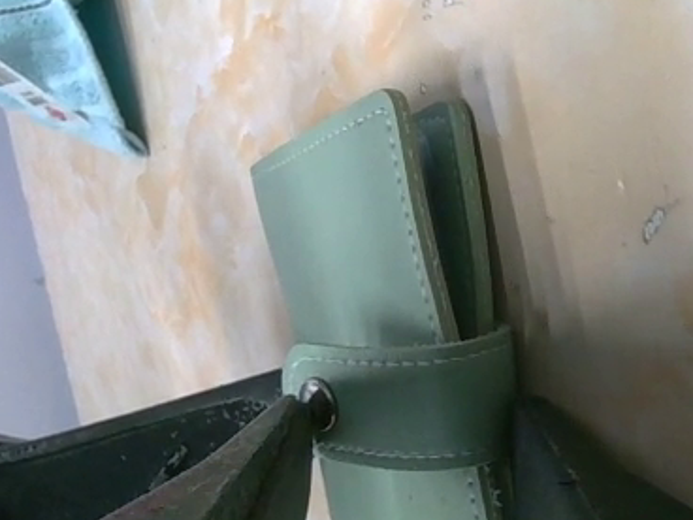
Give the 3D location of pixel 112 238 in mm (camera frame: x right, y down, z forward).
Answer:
(-114, -10, 415)

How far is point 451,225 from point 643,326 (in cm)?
4.3

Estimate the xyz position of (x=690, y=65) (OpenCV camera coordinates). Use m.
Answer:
(0.046, -0.026, 0.105)

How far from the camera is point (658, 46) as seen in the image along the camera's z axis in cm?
10.9

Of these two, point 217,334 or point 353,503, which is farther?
point 217,334

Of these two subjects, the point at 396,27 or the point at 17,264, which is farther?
the point at 17,264

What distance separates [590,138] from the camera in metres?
0.123

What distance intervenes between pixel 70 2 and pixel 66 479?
194mm

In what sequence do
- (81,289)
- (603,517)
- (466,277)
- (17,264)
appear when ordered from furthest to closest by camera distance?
(17,264) → (81,289) → (466,277) → (603,517)

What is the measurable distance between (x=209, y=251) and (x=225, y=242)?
0.017 m

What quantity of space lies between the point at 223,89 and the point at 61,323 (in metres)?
0.405

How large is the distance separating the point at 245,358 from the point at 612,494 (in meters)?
0.200

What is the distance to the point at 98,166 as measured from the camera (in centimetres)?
40.3

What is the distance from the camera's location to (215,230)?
279mm

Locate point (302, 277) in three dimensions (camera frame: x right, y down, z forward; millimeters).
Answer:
(-9, 4, 185)

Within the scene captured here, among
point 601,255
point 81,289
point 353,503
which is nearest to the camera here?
point 601,255

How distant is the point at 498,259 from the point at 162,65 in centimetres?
18.2

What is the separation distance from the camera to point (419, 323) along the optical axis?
147mm

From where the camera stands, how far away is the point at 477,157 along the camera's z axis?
0.487ft

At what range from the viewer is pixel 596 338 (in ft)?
0.427

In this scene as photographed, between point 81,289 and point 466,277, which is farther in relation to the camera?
point 81,289

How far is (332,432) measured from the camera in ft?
0.496

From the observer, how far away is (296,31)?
20.0cm
